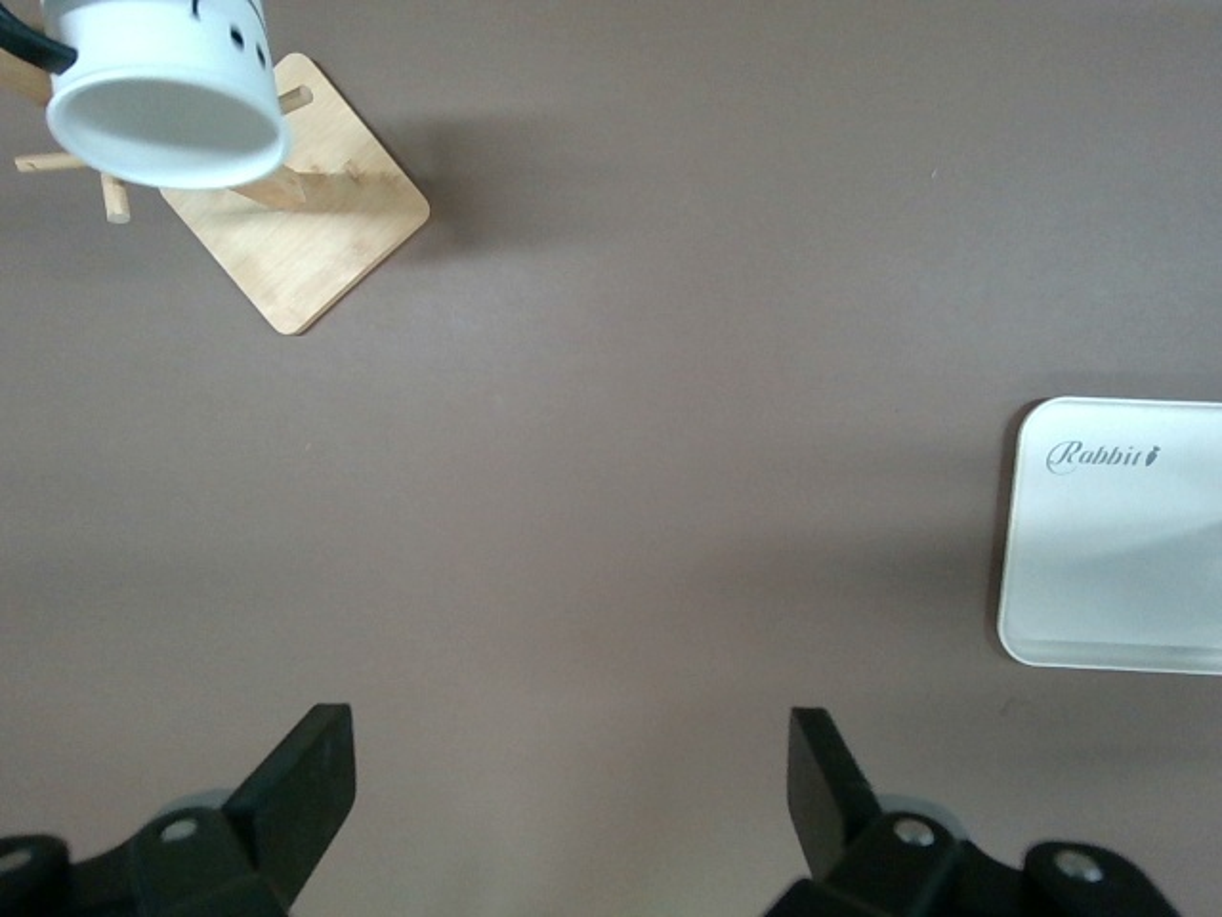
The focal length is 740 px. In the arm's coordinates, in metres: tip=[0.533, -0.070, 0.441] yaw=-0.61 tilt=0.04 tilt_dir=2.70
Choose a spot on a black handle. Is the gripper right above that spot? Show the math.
Black handle: at (58, 62)
Where the gripper would land: (626, 491)
Offset right in the picture ≈ -0.205 m
Offset up in the picture ≈ 0.208 m
Picture right, in the arm's axes = (cos(yaw), sin(yaw)) = (cos(-0.61), sin(-0.61)) = (0.820, -0.573)
Picture up, in the arm's axes = (-sin(yaw), cos(yaw)) = (0.573, 0.820)
Move = offset right × picture right + offset up × picture up = -0.205 × (0.820, -0.573) + 0.208 × (0.573, 0.820) = (-0.049, 0.288) m
Target = tip + move = (0.533, -0.070) + (-0.049, 0.288) = (0.484, 0.218) m
Length of the move = √((-0.049)² + 0.288²) = 0.292 m
Lined up (within 0.02 m)? 0.292 ≥ 0.02, so no
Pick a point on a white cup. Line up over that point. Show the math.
White cup: at (163, 85)
Where the gripper would land: (626, 491)
Offset right in the picture ≈ -0.177 m
Offset up in the picture ≈ 0.206 m
Picture right, in the arm's axes = (cos(yaw), sin(yaw)) = (cos(-0.61), sin(-0.61)) = (0.820, -0.573)
Picture up, in the arm's axes = (-sin(yaw), cos(yaw)) = (0.573, 0.820)
Move = offset right × picture right + offset up × picture up = -0.177 × (0.820, -0.573) + 0.206 × (0.573, 0.820) = (-0.027, 0.270) m
Target = tip + move = (0.533, -0.070) + (-0.027, 0.270) = (0.506, 0.200) m
Length of the move = √((-0.027)² + 0.270²) = 0.271 m
Lined up before moving (within 0.02 m)? 0.271 ≥ 0.02, so no
